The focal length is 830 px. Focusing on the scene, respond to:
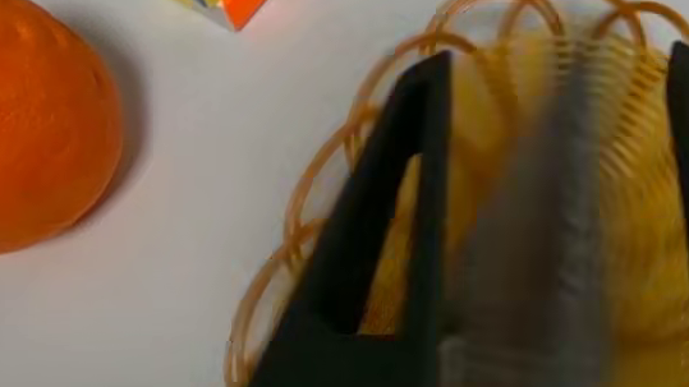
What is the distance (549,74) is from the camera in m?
0.239

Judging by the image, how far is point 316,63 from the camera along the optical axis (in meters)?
0.298

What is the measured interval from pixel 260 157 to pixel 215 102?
27 millimetres

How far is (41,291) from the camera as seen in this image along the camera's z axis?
0.915 ft

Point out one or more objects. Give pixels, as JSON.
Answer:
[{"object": "tube", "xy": [541, 247]}]

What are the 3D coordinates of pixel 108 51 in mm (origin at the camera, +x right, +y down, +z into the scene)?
(-82, -51, 308)

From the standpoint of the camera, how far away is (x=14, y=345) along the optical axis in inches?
10.80

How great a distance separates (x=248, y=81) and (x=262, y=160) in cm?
3.1

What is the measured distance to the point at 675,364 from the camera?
20.9 centimetres

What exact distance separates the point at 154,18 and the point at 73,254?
0.291ft

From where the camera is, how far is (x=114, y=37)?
30.9 cm

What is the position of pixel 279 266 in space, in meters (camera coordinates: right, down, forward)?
(-0.019, 0.023, 0.275)

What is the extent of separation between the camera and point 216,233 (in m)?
0.279

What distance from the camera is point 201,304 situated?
27.2 cm
